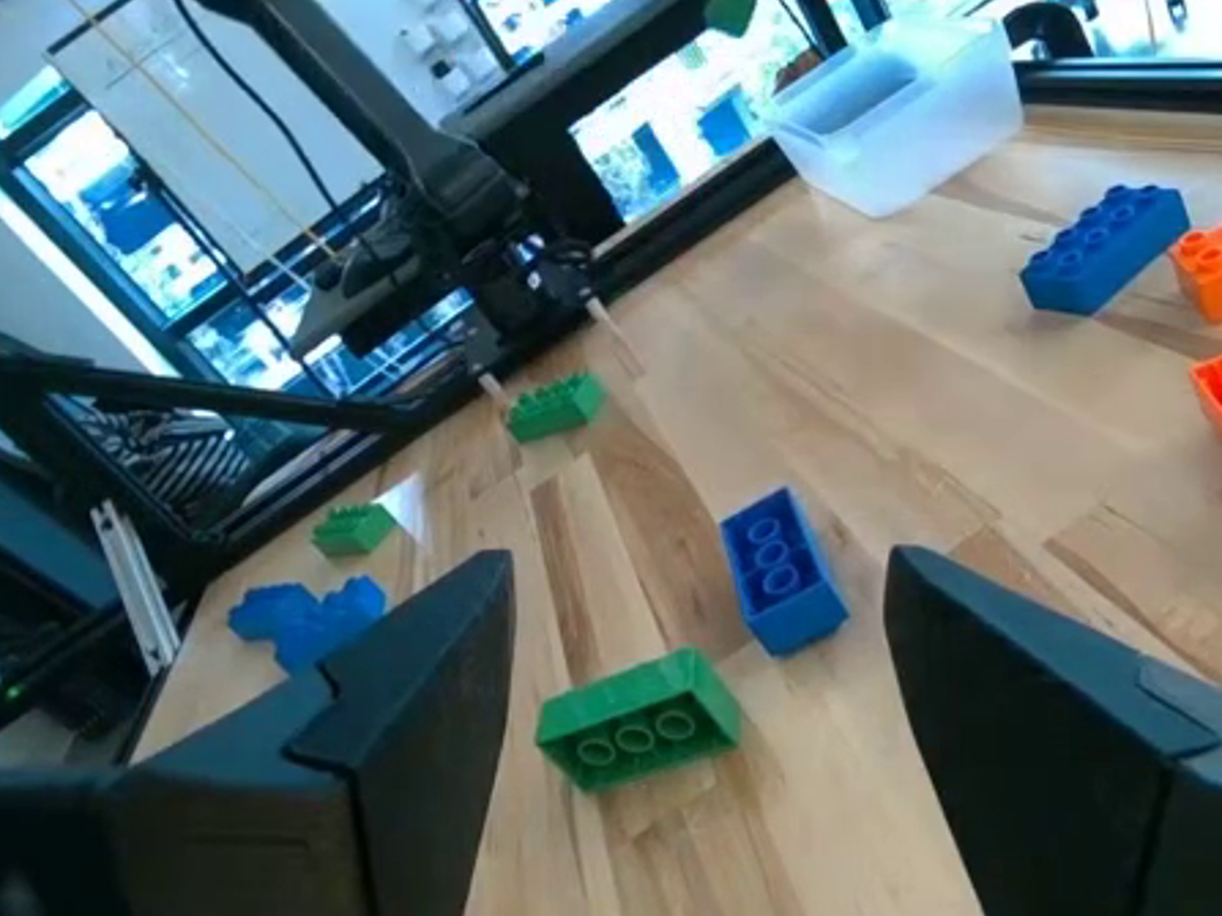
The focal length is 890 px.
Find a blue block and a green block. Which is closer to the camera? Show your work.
Blue block: at (1081, 269), depth ≈ 37.2 cm
Green block: at (624, 728), depth ≈ 30.2 cm
Depths: 30.2 < 37.2
Closer to the camera: green block
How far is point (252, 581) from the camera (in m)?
0.712
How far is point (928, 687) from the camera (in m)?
0.093
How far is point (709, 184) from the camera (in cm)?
78.8
